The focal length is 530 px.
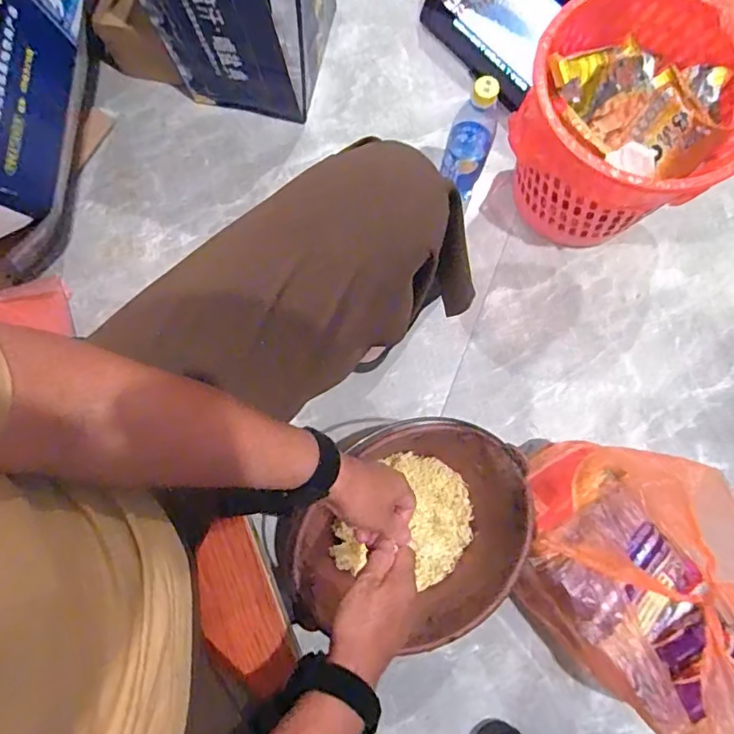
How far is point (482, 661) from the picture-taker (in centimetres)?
73.7

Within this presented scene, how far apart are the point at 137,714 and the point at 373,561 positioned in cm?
21.7

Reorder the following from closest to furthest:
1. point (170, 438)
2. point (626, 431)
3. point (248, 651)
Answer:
point (170, 438)
point (248, 651)
point (626, 431)

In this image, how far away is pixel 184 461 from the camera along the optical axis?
33.6cm

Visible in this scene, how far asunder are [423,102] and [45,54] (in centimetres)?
56.2

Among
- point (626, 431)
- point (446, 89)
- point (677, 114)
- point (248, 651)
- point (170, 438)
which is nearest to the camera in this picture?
point (170, 438)

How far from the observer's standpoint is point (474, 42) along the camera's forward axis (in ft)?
2.854

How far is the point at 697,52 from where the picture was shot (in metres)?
0.697

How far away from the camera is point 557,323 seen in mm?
827

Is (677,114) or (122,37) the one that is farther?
(122,37)

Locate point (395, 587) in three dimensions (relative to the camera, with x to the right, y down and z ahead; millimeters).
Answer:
(25, 189, 463)

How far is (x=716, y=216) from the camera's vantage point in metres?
0.865

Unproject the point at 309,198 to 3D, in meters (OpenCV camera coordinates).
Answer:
(-0.038, -0.112, 0.349)

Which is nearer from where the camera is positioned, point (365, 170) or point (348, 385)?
point (365, 170)

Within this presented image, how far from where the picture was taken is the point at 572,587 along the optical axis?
57.8 cm

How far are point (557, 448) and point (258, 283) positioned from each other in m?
0.495

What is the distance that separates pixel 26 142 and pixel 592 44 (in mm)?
739

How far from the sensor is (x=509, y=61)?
0.850m

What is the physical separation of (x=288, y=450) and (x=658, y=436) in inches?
25.29

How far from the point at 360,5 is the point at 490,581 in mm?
972

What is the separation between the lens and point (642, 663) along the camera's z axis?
55.8 cm

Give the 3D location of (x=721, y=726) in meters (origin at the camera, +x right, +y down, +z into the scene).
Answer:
(0.344, 0.349, 0.526)

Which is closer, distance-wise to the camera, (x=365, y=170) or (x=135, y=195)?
(x=365, y=170)
